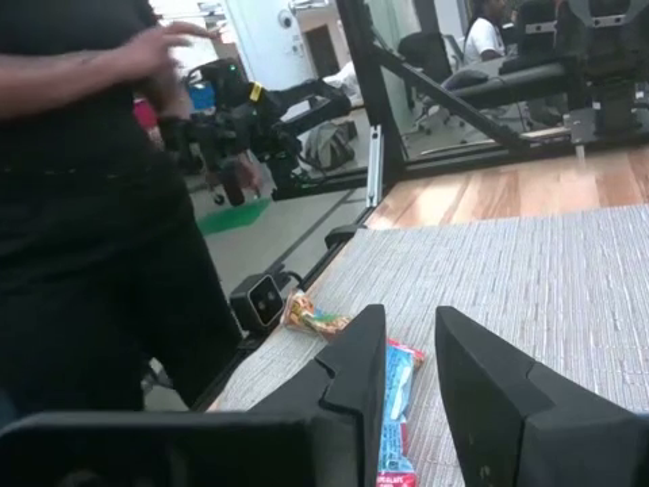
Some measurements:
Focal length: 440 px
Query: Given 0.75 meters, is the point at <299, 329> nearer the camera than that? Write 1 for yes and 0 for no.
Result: 1
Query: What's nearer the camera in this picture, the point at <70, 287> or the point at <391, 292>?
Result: The point at <391, 292>.
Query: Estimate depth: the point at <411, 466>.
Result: Approx. 0.258 meters.
